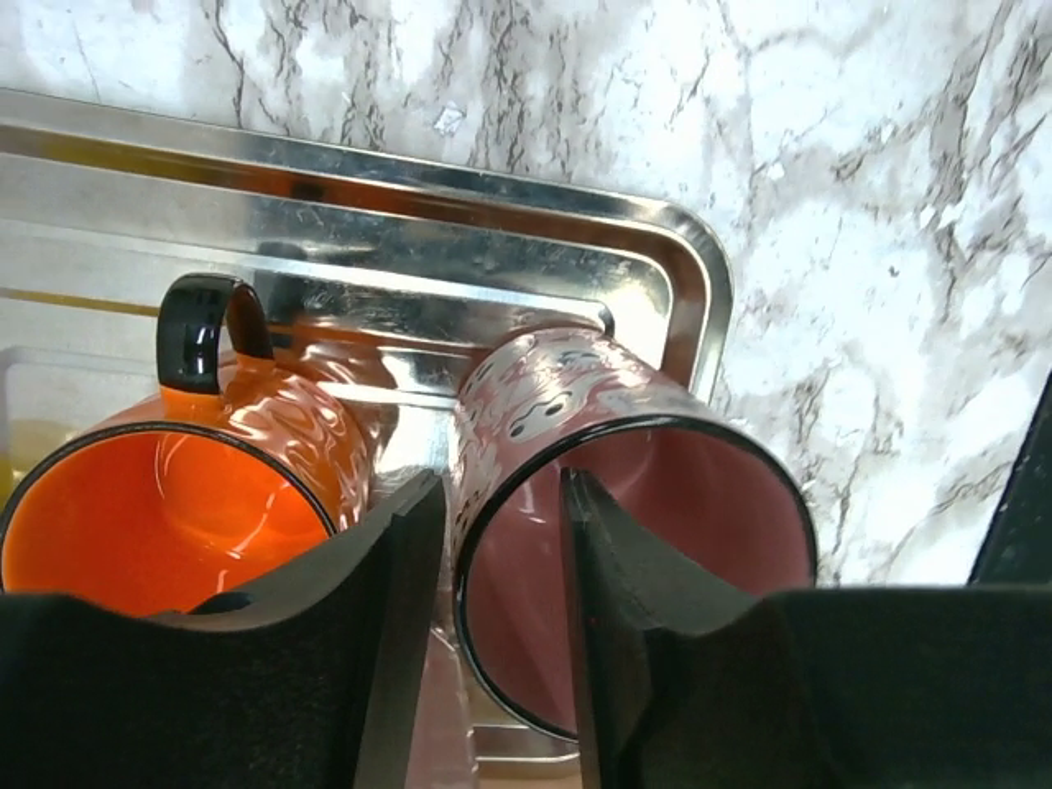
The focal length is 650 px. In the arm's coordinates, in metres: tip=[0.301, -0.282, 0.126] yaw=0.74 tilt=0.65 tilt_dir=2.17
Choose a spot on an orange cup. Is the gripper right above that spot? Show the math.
Orange cup: pixel (166, 512)
Where the gripper would land: (500, 483)
Offset right in the picture ≈ -0.117 m
Offset up in the picture ≈ -0.041 m
Picture right, in the arm's axes = (cos(yaw), sin(yaw)) = (cos(0.74), sin(0.74)) = (0.738, 0.674)
Picture up, in the arm's axes = (-sin(yaw), cos(yaw)) = (-0.674, 0.738)
Move = offset right × picture right + offset up × picture up = -0.117 × (0.738, 0.674) + (-0.041) × (-0.674, 0.738) = (-0.059, -0.109) m
Target = tip + move = (0.301, -0.282) + (-0.059, -0.109) = (0.242, -0.391) m
Length of the move = √((-0.059)² + (-0.109)²) = 0.124 m
Lined up (within 0.02 m)? 0.124 ≥ 0.02, so no
